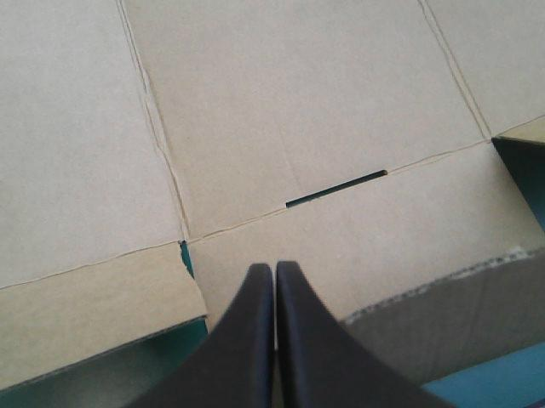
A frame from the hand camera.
How far is the point at column 178, row 91 from where the picture was taken in cm? Just the number.
24
I'd like the distance from the camera to the point at column 99, row 71. Report lengths in cm. Just the number.
25
Would you say the point at column 318, row 14 sits under 10cm away from the camera? Answer yes or no.
no
What's the camera's distance to the point at column 211, row 111 in cm? Just the number.
24
Please tell me the depth of the point at column 265, row 229 as seen from the camera. Report lengths in cm. Just the number.
22
Compute the depth of the point at column 376, row 253 in camera coordinates. Report lengths in cm. Just the number.
21
Say the depth of the point at column 410, row 93. Report lengths in cm. Just the number.
23
how far between the point at column 318, row 14 and the point at column 211, row 111
Report lengths in cm. Just the number.
9
